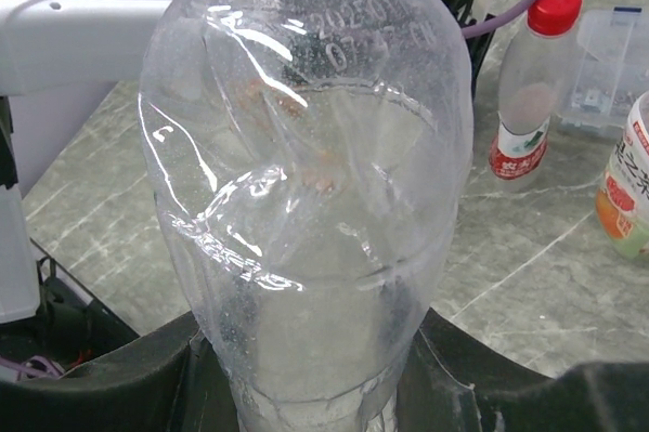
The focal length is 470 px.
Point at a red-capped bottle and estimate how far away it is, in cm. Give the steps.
Location: (536, 66)
Edges: (500, 79), (564, 92)
Span in the image = √((564 − 500)² + (92 − 79)²) = 65 px
Physical span ≈ 5.0 cm
Distance from the camera = focal length × physical span ÷ span in the image = 470 × 5.0 ÷ 65 = 36.2 cm
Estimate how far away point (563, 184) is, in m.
0.487
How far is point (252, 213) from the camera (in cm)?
6.1
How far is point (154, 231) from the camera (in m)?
0.622
